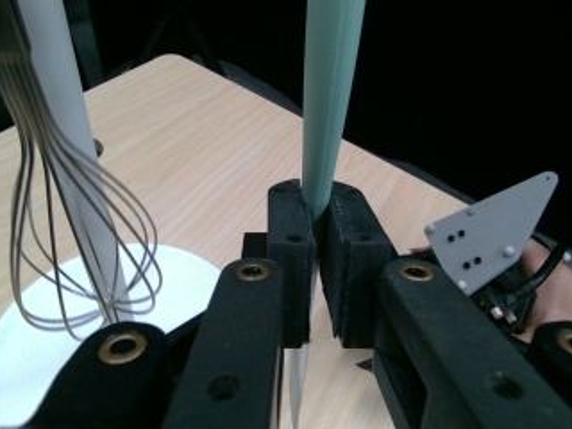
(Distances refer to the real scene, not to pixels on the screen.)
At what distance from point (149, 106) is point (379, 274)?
1.697 ft

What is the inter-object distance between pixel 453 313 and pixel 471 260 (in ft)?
0.648

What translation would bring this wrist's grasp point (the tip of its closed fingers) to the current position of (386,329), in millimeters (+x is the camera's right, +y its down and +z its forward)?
(11, 21, -33)

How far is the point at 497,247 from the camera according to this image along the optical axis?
0.768ft

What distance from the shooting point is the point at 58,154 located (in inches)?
5.89

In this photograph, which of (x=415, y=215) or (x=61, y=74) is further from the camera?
(x=415, y=215)

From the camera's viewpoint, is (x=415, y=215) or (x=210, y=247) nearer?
(x=210, y=247)

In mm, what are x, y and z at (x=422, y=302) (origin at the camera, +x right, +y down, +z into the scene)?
(24, 15, 67)

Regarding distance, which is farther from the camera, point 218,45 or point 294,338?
point 218,45

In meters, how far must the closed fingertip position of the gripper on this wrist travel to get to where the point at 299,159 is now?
0.406

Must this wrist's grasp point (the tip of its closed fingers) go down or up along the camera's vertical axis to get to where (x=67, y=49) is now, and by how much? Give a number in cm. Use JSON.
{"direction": "up", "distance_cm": 5.7}

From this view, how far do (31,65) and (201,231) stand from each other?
0.293m

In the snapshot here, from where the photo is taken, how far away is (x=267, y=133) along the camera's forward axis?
21.09 inches

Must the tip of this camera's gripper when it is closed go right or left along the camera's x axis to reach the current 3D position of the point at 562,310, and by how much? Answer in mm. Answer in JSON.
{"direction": "right", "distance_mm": 179}

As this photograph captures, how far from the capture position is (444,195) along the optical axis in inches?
20.39

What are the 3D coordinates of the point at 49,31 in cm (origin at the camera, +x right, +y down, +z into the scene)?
(-7.4, -5.7, 12.0)

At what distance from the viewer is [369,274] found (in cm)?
8.3

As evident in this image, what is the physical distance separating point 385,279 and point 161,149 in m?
0.447

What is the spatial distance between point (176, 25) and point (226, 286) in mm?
1611

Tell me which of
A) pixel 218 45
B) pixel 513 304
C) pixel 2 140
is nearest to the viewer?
pixel 513 304

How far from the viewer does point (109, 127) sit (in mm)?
486

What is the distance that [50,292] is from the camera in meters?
0.327

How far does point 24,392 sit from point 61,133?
23.2 centimetres

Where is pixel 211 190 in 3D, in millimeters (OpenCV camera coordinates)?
(-86, -28, 449)

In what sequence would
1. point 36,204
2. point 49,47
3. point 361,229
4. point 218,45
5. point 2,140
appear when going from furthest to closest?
point 218,45 → point 2,140 → point 36,204 → point 49,47 → point 361,229

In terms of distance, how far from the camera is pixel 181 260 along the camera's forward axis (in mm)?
369

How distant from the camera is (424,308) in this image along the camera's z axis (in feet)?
0.215
